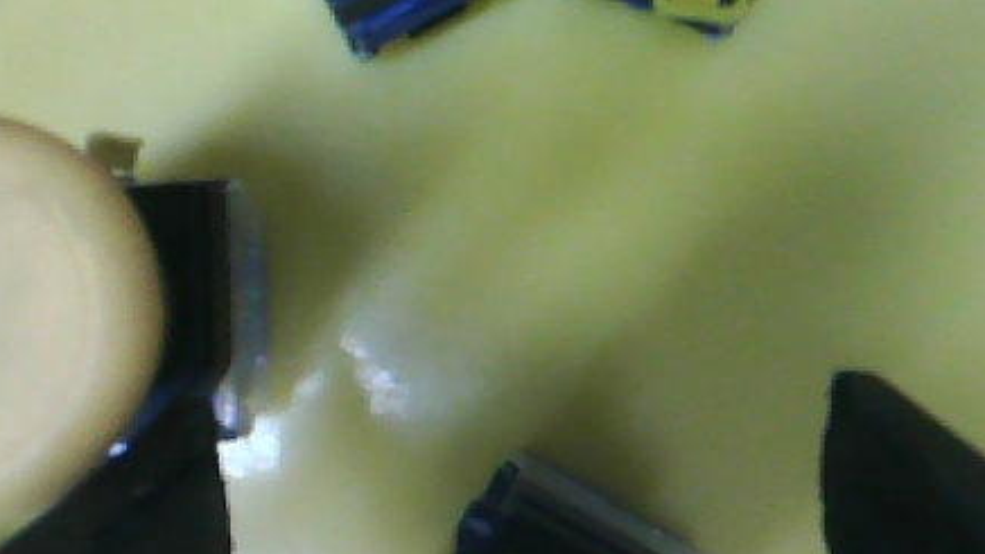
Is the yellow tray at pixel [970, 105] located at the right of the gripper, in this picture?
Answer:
yes
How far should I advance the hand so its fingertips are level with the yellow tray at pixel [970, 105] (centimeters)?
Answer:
around 7.7 centimeters
